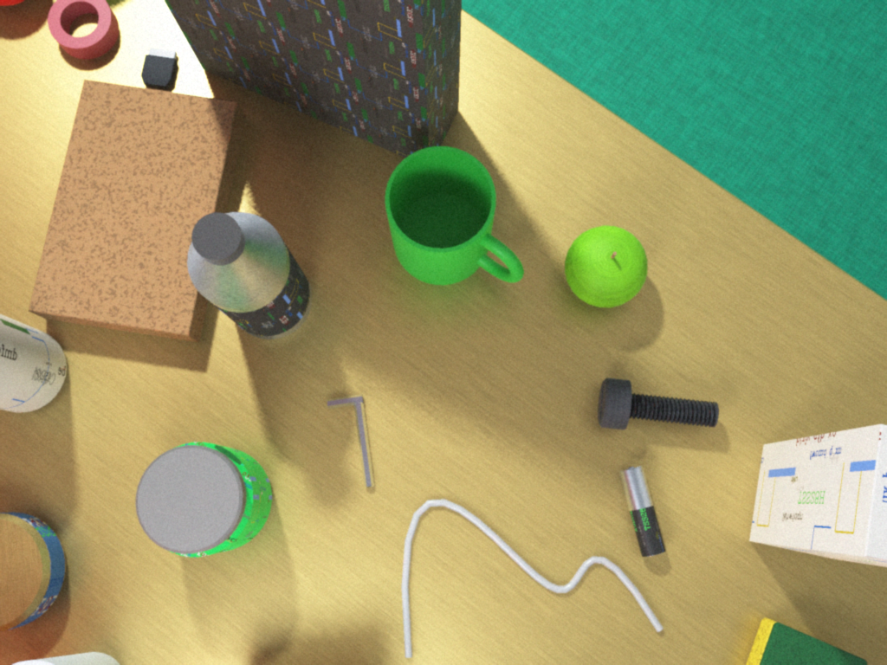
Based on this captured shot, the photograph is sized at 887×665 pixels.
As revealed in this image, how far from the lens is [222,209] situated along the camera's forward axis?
73.0cm

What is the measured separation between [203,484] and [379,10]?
0.32 m

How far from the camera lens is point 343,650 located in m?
0.68

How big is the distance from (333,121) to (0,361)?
310 mm

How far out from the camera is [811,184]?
4.525 feet

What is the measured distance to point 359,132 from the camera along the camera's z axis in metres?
0.74

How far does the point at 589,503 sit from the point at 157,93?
1.533ft

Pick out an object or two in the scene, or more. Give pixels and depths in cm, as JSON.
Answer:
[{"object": "mug", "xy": [445, 216], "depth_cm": 73.8}]

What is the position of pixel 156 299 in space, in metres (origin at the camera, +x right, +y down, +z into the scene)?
(-0.218, -0.025, 0.698)

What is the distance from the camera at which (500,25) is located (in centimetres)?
142.8

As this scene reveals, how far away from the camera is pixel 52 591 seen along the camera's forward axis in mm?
673

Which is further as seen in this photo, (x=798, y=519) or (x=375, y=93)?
(x=375, y=93)

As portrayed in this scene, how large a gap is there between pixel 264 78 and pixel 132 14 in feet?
0.49

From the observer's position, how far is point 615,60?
1417 mm

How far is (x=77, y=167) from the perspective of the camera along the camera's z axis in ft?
2.35

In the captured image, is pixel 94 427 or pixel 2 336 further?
pixel 94 427

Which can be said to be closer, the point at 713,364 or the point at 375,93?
the point at 375,93

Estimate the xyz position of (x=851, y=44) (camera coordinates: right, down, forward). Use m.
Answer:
(0.632, -0.445, 1.420)
